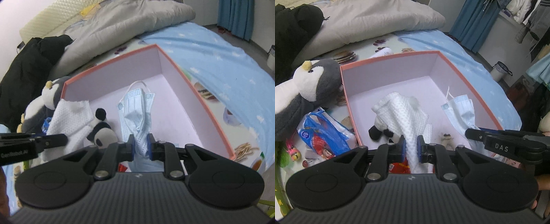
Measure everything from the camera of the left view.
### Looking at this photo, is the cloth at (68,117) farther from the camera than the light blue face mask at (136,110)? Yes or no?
Yes.

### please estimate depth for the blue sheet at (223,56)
About 0.40 m.

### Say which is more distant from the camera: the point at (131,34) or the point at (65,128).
The point at (131,34).

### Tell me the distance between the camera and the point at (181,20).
About 0.62 m.

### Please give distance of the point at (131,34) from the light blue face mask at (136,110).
About 0.55 m.

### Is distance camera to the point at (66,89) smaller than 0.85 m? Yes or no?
Yes.

